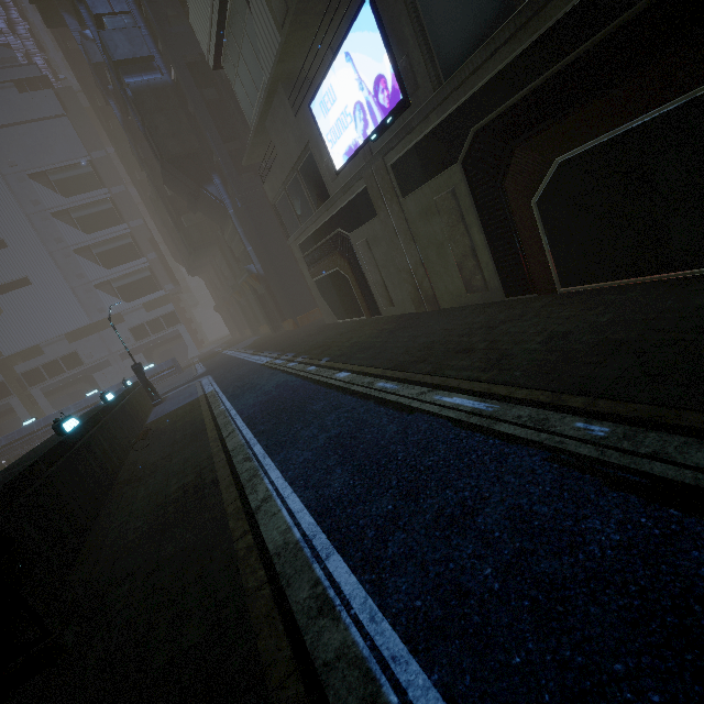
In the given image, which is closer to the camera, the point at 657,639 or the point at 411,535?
the point at 657,639

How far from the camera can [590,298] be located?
8305 millimetres

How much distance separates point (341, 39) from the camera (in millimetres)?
11898

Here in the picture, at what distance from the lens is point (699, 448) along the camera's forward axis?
3.48 m

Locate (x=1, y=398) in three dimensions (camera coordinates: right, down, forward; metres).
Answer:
(-52.75, 7.04, 53.00)

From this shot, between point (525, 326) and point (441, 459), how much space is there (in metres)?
4.91

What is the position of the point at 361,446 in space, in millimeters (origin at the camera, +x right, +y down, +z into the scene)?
(170, 1714, 6414)

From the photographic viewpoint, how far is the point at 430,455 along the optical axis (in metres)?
5.23

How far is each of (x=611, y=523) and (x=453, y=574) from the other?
4.86ft

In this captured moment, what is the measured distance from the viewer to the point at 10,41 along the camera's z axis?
6869 cm

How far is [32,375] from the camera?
5453 centimetres

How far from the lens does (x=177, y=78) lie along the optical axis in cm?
2836

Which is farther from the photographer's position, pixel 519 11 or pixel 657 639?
pixel 519 11

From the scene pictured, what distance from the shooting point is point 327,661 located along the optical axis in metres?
3.08

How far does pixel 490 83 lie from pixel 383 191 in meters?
5.38

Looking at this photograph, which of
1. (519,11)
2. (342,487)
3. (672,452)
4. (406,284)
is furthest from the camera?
(406,284)

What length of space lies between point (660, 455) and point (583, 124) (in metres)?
7.26

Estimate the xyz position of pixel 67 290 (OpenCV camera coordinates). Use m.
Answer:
(-45.14, -9.69, 55.88)

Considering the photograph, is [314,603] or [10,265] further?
[10,265]

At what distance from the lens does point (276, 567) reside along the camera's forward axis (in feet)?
14.6

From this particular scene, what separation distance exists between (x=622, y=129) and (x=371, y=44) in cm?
788

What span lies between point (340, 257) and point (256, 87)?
1064 centimetres

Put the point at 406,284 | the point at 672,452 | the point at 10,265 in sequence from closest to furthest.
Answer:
the point at 672,452, the point at 406,284, the point at 10,265
